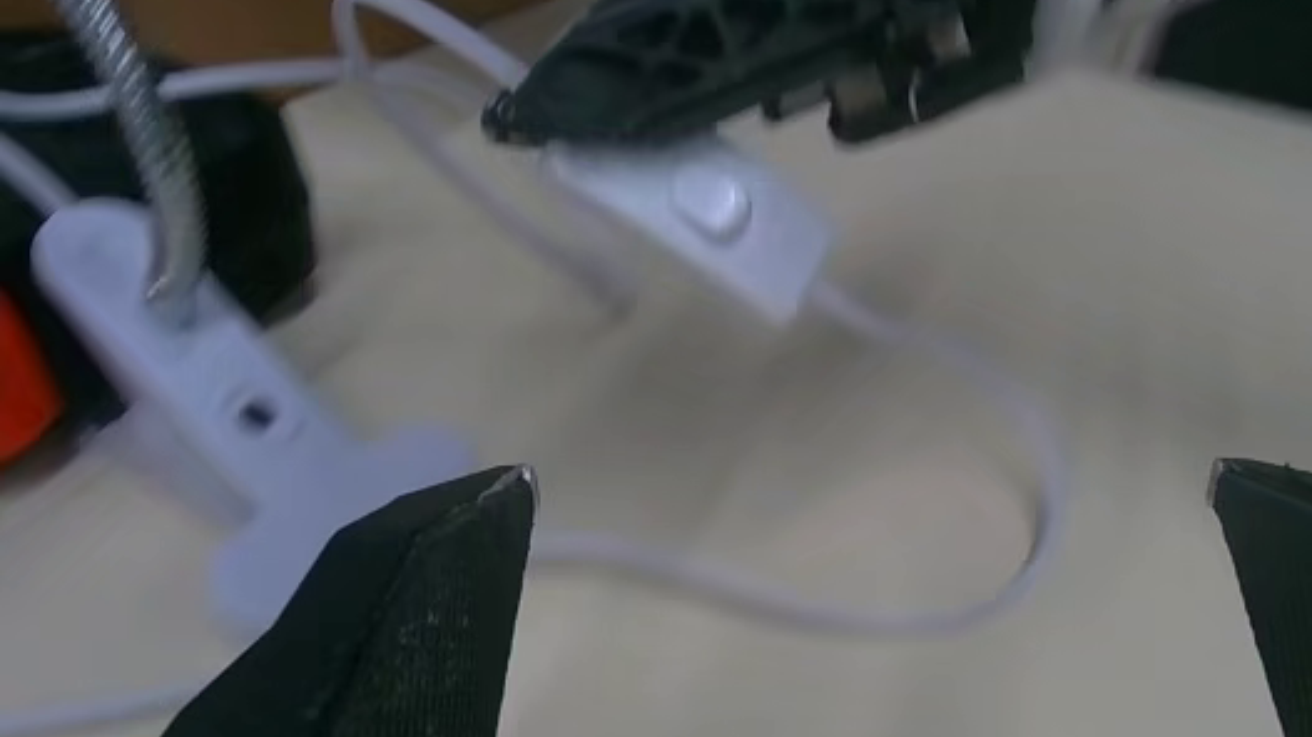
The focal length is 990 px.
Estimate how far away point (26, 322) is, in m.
0.238
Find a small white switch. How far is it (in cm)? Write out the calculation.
Position in the image: (710, 200)
Endpoints: (679, 169), (743, 232)
Size in the image = sqrt((743 - 679)^2 + (232 - 169)^2) = 90 px
True size: about 1.7 cm
Distance from the camera = focal length * true size / size in the image = 990 * 1.7 / 90 = 18.7 cm
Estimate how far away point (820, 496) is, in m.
0.282
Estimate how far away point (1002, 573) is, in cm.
26.6
